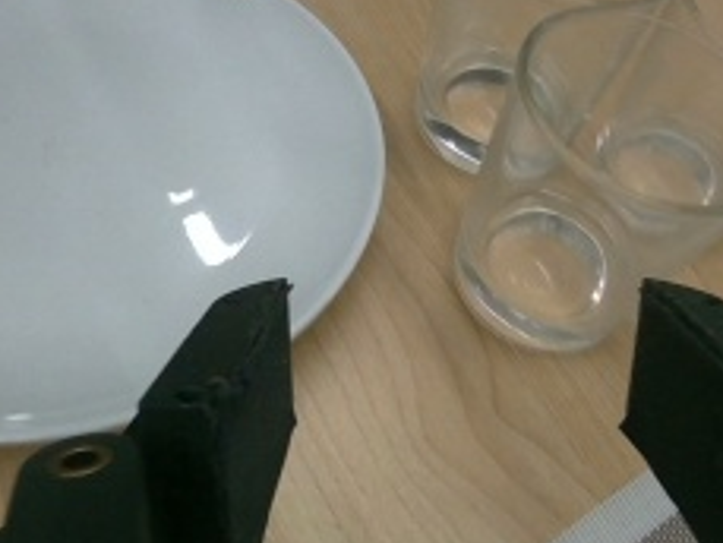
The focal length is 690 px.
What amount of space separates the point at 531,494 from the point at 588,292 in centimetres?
6.2

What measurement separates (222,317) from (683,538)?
17.2cm

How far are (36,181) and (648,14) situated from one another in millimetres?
192

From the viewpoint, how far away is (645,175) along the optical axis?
0.748ft

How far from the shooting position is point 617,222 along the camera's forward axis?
0.161 meters

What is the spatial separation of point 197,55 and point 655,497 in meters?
0.221

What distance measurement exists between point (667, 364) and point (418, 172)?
181mm

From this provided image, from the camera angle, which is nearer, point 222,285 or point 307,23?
point 222,285

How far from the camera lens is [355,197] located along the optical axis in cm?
22.0

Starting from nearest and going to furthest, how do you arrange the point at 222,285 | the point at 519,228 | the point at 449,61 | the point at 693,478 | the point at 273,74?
the point at 693,478, the point at 519,228, the point at 222,285, the point at 449,61, the point at 273,74

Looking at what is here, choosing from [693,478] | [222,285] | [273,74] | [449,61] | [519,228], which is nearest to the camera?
[693,478]

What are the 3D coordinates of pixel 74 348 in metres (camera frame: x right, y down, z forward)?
(-0.078, 0.021, 0.193)

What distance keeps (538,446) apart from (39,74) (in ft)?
0.693

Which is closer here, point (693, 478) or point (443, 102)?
point (693, 478)

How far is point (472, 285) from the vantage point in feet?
0.745

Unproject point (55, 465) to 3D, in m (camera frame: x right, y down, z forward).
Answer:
(-0.029, 0.019, 0.067)

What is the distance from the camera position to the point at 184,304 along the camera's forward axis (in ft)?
0.671

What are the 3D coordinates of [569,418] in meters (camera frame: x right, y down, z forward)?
(0.066, 0.046, 0.212)

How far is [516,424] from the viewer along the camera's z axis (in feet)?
0.686

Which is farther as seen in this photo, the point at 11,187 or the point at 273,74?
the point at 273,74

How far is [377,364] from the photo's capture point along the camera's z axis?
0.214 meters

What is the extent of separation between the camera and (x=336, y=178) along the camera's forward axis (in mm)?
228

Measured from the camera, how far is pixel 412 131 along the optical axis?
10.68 inches
